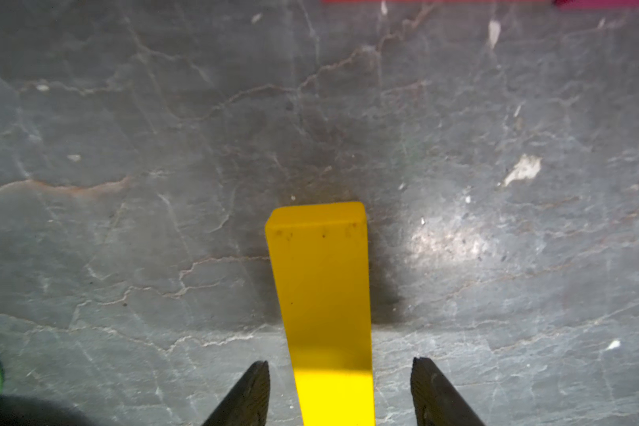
Q1. need to line up on the yellow block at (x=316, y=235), how much each way
Say it as you would aloud.
A1. seven millimetres left and fifty-three millimetres up

Q2. What's the depth to the yellow block? Say it as you would aloud.
A2. seventy-five millimetres

